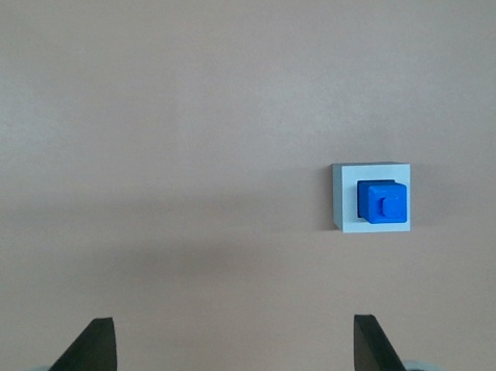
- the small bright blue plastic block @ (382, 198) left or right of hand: Right
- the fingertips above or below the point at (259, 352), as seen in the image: Above
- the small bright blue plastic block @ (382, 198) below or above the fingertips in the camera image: Above
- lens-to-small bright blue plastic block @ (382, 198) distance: 0.47 metres
